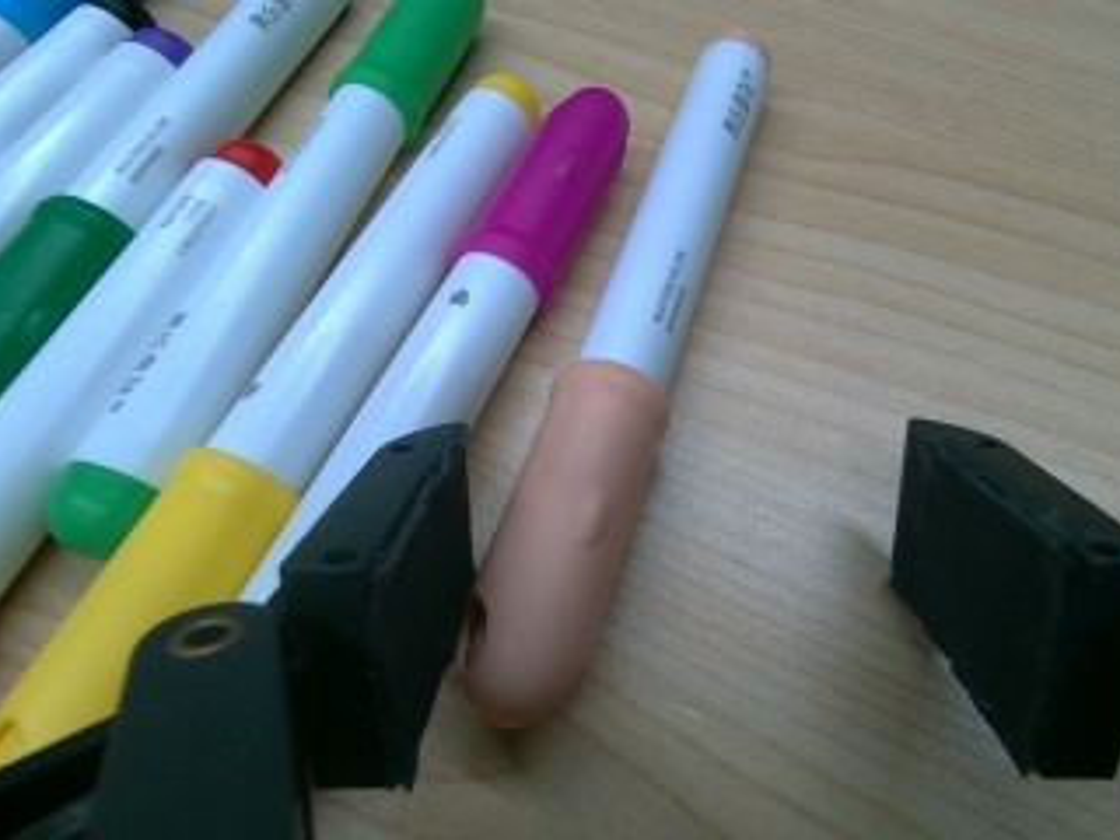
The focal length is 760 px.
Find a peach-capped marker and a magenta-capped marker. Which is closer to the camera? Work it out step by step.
Peach-capped marker: at (558, 551), depth: about 9.6 cm
Magenta-capped marker: at (526, 232), depth: about 12.2 cm
Compare the depths: 9.6 < 12.2
Answer: peach-capped marker
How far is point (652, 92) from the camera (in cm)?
16.3
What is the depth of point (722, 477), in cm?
11.7
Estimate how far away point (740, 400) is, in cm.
12.4
